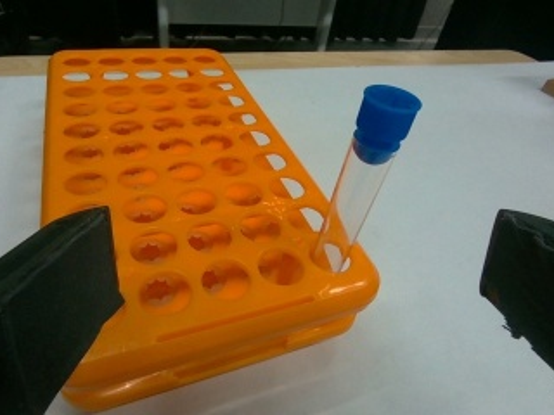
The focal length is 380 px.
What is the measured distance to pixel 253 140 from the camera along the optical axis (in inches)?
8.62

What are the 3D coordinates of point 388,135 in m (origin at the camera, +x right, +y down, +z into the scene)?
(0.032, -0.021, 0.109)

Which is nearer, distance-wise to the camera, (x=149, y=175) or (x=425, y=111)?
(x=149, y=175)

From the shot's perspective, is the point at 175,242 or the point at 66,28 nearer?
the point at 175,242

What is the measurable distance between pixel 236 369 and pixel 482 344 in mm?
127

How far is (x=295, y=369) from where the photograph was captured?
0.554ft

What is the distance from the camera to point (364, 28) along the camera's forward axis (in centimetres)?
240.1

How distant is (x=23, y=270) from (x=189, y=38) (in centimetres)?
219.4

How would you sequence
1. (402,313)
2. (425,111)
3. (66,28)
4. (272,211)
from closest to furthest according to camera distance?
(272,211) → (402,313) → (425,111) → (66,28)

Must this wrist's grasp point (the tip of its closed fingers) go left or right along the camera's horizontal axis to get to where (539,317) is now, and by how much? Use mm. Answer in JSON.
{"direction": "right", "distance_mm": 45}

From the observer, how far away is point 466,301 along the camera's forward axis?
0.699 feet

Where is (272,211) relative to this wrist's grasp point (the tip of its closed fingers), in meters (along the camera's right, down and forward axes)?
(-0.008, -0.006, 0.059)

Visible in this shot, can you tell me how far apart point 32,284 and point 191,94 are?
20.4 centimetres

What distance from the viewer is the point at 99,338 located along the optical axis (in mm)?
117

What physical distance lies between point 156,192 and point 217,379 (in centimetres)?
8.6

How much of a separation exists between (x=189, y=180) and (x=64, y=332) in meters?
0.12

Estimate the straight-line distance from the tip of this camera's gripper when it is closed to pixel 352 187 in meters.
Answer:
0.03

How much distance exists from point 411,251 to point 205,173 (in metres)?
0.14

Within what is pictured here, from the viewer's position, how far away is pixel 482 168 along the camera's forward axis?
1.058 feet

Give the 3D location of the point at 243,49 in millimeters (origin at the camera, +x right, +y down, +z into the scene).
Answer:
(-186, -866, 2046)

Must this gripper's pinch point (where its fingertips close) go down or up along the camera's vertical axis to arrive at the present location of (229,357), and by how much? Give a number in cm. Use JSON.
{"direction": "down", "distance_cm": 5.1}

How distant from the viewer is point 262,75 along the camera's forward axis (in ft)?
1.30

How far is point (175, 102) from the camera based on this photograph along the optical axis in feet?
0.76

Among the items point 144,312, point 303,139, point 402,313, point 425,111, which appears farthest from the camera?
point 425,111

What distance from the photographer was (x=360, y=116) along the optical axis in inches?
4.41

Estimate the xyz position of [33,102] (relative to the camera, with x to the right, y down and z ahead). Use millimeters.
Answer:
(-197, -85, 295)

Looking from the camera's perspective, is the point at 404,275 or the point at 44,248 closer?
the point at 44,248
